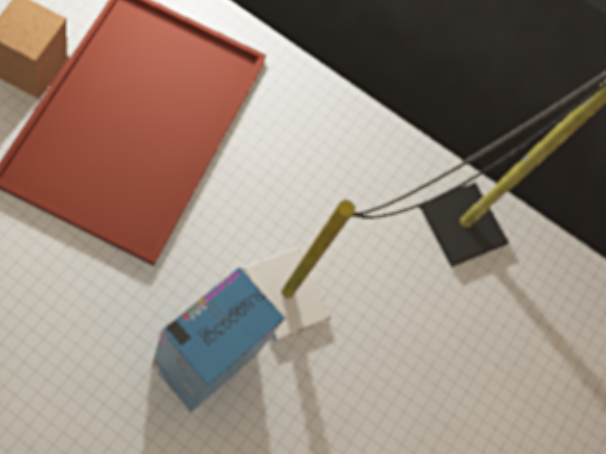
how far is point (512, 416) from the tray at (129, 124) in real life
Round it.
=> About 0.56 m.
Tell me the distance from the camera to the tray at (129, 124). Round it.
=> The camera is 1.06 m from the tray at (129, 124).
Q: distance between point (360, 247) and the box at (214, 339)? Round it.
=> My estimate is 0.30 m.
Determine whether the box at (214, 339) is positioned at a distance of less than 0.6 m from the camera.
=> no
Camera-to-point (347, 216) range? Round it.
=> Roughly 0.77 m from the viewpoint.
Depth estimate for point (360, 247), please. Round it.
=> Around 1.07 m.
